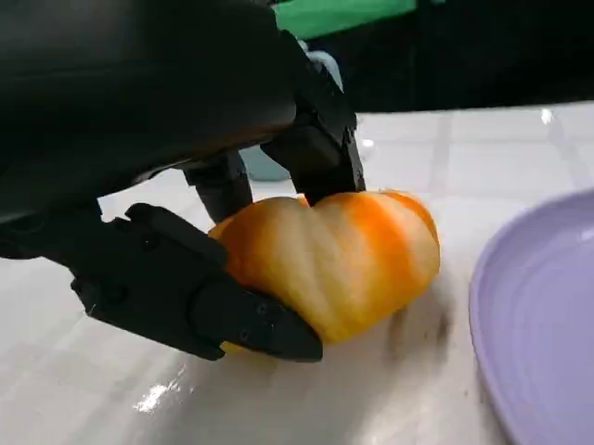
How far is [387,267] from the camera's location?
12.5cm

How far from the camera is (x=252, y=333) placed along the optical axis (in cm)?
10.2

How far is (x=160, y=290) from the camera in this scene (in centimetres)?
8.6

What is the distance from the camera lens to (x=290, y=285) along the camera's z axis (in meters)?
0.112

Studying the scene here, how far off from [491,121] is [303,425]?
321 millimetres

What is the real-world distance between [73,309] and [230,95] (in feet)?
0.644

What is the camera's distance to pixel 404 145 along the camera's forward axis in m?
0.329

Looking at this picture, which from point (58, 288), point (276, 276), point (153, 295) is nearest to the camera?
point (153, 295)

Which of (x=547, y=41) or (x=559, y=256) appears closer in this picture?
(x=559, y=256)

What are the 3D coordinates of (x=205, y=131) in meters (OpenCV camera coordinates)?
(-0.019, -0.018, 0.071)

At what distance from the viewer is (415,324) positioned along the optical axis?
0.533 ft

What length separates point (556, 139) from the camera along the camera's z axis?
287mm

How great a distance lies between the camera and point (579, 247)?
16.4 centimetres

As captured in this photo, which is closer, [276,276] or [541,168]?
[276,276]

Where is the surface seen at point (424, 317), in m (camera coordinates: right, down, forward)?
(0.055, 0.042, 0.165)

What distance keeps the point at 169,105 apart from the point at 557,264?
17.0 centimetres

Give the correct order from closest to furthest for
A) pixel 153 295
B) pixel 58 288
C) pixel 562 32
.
pixel 153 295, pixel 58 288, pixel 562 32

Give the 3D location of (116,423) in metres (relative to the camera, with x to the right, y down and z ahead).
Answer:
(-0.075, 0.081, 0.146)

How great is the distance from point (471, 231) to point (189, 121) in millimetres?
186

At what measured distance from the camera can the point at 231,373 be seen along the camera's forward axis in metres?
0.157

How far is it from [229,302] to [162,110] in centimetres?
5.2

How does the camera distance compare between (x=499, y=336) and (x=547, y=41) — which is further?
(x=547, y=41)

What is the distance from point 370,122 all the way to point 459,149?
119 mm
